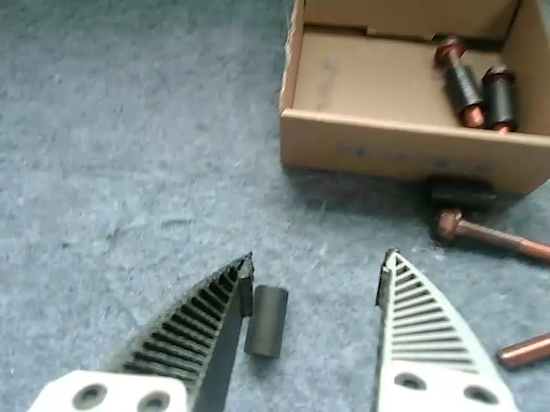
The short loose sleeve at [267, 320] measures 1.7 centimeters across.
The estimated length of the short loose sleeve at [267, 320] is 3.3 centimeters.
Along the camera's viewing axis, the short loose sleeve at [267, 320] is 18.8 centimeters out.
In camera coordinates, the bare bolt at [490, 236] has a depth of 21.0 centimeters.
